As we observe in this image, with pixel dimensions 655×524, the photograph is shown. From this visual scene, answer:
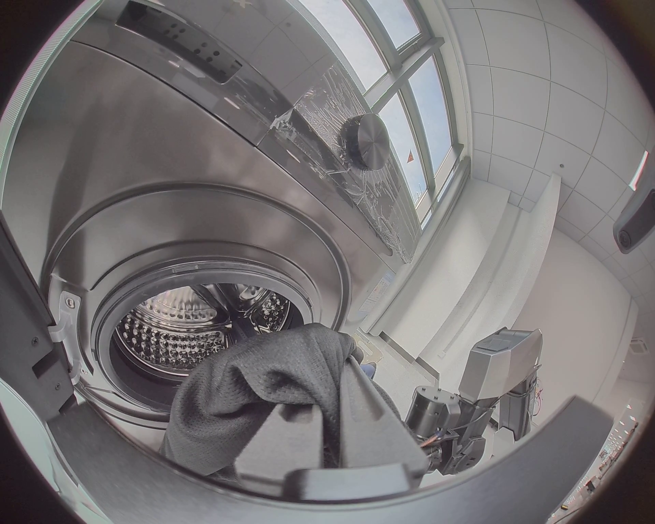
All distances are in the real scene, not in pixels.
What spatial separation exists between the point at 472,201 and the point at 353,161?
2.841 metres

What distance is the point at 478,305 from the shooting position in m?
1.910

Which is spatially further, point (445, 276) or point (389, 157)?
point (445, 276)

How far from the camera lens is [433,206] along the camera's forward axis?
197.1cm

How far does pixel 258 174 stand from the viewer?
0.412 ft

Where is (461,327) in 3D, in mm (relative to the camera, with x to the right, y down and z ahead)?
(1842, 904, 1988)

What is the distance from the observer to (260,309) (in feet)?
1.863

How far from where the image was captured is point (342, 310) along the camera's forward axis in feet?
1.067

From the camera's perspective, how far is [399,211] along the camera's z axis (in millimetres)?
265

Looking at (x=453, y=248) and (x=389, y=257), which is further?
(x=453, y=248)

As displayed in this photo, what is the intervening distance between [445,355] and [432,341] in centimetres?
29.9

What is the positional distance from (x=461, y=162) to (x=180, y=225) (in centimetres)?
301.6

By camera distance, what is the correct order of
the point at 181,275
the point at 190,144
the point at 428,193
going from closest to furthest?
the point at 190,144 < the point at 181,275 < the point at 428,193

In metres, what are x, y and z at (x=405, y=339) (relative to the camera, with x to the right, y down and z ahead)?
(1.029, 1.020, 2.097)

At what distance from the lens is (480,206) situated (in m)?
1.936

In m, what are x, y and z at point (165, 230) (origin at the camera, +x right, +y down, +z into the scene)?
(-0.125, -0.024, 0.107)

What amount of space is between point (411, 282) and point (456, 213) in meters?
1.181

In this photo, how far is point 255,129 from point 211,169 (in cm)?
4.3

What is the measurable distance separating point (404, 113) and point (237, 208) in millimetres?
1703

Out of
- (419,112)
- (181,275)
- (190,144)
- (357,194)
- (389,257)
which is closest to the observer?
(190,144)

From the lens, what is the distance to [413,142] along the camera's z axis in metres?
1.380

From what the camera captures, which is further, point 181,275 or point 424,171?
point 424,171

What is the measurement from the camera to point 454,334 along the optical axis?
2.019 meters
